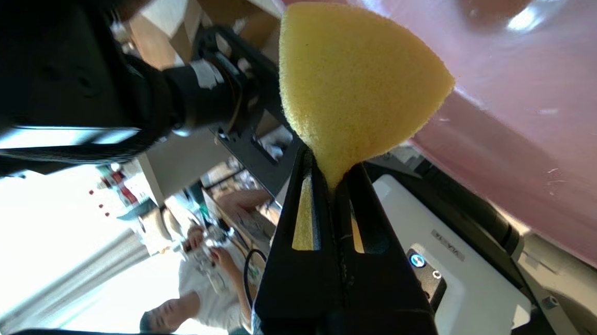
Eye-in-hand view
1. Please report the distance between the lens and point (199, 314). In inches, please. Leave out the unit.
72.0
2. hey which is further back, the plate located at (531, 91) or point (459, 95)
point (459, 95)
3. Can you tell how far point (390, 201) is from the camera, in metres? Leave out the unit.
0.357
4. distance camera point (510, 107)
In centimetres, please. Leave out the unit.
20.1
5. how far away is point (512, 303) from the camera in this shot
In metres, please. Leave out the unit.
0.310
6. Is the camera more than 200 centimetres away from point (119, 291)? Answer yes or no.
Yes.
